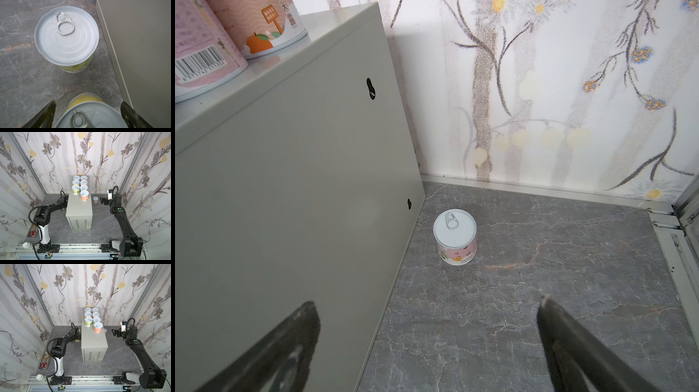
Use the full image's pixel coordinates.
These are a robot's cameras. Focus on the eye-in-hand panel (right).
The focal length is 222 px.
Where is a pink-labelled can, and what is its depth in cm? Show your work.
Location: (455, 237)
Edge pixels: (434, 237), (476, 237)
Apparent size = 476 - 434 = 42 px
Real size ≈ 7.0 cm
Depth = focal length · real size / apparent size = 222 · 7.0 / 42 = 37.0 cm
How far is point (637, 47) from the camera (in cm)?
31.2
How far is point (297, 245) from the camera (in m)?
0.196
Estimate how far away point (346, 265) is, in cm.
26.5
